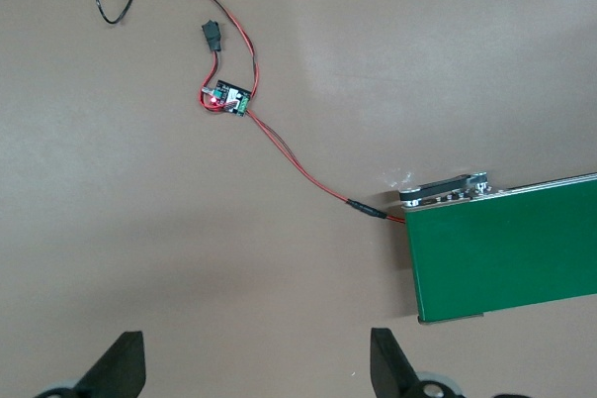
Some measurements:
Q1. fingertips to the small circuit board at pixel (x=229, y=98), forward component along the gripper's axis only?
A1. ~37.2 cm

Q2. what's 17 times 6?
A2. 102

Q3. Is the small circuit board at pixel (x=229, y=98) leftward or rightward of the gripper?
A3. Left

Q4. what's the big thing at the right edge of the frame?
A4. It's a flat green panel with a metal edge and a black linkage on top.

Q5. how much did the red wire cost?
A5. can't tell from a photo

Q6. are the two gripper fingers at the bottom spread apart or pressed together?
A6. spread apart

